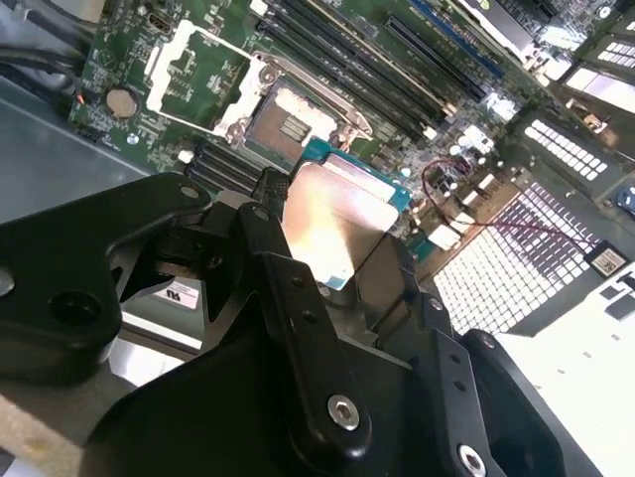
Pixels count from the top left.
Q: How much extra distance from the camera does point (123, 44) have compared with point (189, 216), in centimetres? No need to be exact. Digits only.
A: 16
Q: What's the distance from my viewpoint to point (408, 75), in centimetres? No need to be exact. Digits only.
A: 26
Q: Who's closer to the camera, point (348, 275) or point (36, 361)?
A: point (36, 361)
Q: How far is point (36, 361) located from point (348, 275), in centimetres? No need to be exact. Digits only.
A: 11
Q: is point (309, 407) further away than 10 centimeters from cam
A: no
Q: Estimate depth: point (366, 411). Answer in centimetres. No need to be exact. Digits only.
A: 7
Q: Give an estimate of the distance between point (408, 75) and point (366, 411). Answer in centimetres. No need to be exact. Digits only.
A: 24
